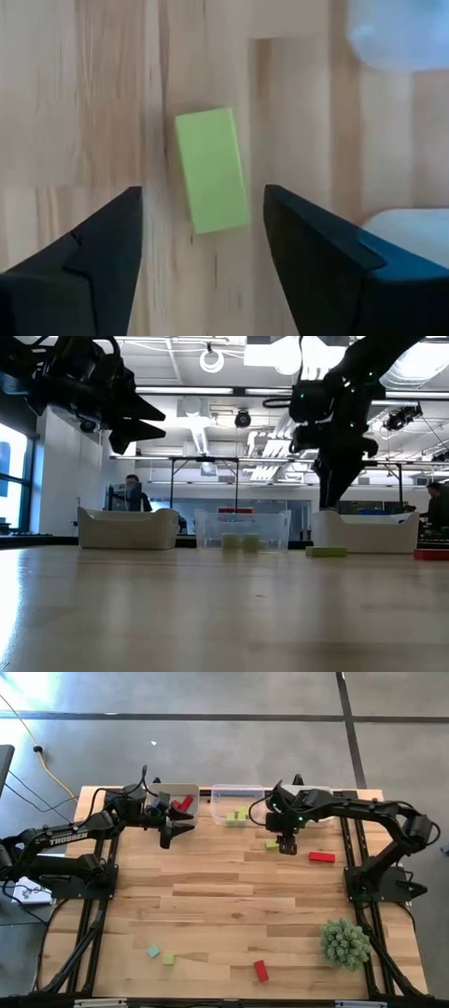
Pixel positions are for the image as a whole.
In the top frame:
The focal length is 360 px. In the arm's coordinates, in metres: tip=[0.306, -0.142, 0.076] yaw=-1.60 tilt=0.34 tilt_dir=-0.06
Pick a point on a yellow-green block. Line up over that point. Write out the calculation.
Yellow-green block: at (212, 169)
Spot straight below the gripper: (193, 172)
Error right in the image ≈ 0.010 m
Error up in the image ≈ 0.001 m
Image right, in the arm's axes = (cos(yaw), sin(yaw)) = (cos(-1.60), sin(-1.60)) = (-0.029, -1.000)
Image up, in the arm's axes = (-sin(yaw), cos(yaw)) = (1.000, -0.029)
Move = error right · image right + error up · image up = 0.010 · (-0.029, -1.000) + 0.001 · (1.000, -0.029) = (0.001, -0.010) m
Target = tip + move = (0.306, -0.142) + (0.001, -0.010) = (0.307, -0.152) m
Distance to move = √(0.001² + (-0.010)²) = 0.010 m
Lined up to begin with (within 0.02 m)? 0.010 < 0.02, so yes
